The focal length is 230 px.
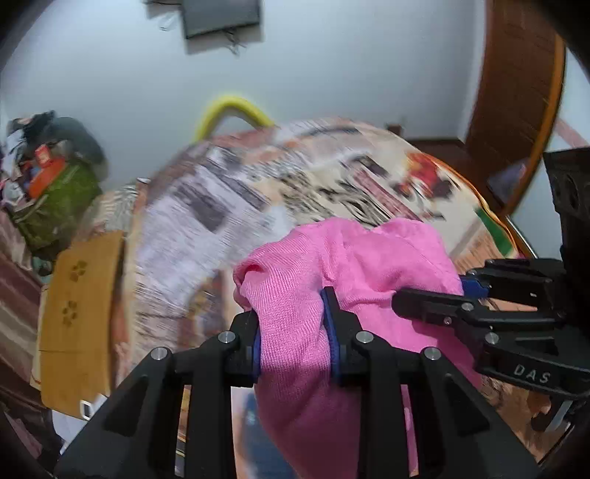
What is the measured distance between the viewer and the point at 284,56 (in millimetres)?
977

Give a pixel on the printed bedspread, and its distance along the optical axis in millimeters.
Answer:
(229, 206), 504 millimeters

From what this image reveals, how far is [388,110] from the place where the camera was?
55.42 inches

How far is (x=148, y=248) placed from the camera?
16.20 inches

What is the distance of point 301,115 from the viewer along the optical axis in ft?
4.256

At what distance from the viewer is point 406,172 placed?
0.491m

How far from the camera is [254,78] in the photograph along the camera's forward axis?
103.7 centimetres

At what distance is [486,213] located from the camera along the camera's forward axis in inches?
14.75

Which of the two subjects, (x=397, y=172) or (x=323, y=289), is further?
(x=397, y=172)

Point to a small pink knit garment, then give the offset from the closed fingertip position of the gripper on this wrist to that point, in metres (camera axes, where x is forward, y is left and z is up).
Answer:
(343, 273), offset (-0.005, -0.027, 0.015)

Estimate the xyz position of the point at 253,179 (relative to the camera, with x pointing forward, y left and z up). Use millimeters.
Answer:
(515, 99, 135)

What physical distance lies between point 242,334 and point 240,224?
40.1 centimetres

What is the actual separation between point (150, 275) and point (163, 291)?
0.158 feet

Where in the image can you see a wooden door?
(516, 92)

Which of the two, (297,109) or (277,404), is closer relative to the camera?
(277,404)

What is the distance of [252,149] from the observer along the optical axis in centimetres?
54.4

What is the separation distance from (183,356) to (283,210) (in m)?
0.370

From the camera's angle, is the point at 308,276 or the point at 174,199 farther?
the point at 174,199

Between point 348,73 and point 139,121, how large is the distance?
1.306 m

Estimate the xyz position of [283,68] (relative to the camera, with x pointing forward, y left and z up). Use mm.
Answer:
(1034, 68, 964)
